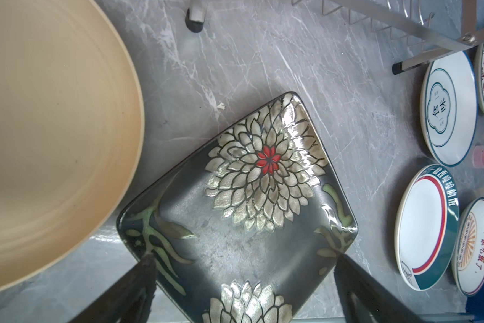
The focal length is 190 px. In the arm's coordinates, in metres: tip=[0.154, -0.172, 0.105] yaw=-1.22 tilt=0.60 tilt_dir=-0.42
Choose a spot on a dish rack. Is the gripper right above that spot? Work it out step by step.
Dish rack: pixel (407, 21)
Going straight down, the gripper lands at: (206, 216)
Offset right in the picture ≈ 0.162 m
Offset up in the picture ≈ 0.159 m
Picture right, in the arm's axes = (cos(yaw), sin(yaw)) = (cos(-1.22), sin(-1.22)) = (0.344, -0.939)
Picture up, in the arm's axes = (-sin(yaw), cos(yaw)) = (0.939, 0.344)
Move = offset right × picture right + offset up × picture up = 0.162 × (0.344, -0.939) + 0.159 × (0.939, 0.344) = (0.205, -0.097) m
New position = tip + move = (0.154, -0.172) + (0.205, -0.097) = (0.359, -0.269) m
Distance to move = √(0.205² + (-0.097)²) = 0.227 m
Lined up (within 0.02 m)? 0.227 ≥ 0.02, so no
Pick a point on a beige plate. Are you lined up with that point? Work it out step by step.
Beige plate: pixel (66, 103)
Going straight down, the gripper lands at: (206, 216)
Offset right in the picture ≈ -0.097 m
Offset up in the picture ≈ 0.088 m
Picture right, in the arm's axes = (cos(yaw), sin(yaw)) = (cos(-1.22), sin(-1.22)) = (0.344, -0.939)
Picture up, in the arm's axes = (-sin(yaw), cos(yaw)) = (0.939, 0.344)
Move = offset right × picture right + offset up × picture up = -0.097 × (0.344, -0.939) + 0.088 × (0.939, 0.344) = (0.049, 0.121) m
New position = tip + move = (0.154, -0.172) + (0.049, 0.121) = (0.203, -0.051) m
Distance to move = √(0.049² + 0.121²) = 0.131 m
Lined up (within 0.02 m)? 0.131 ≥ 0.02, so no
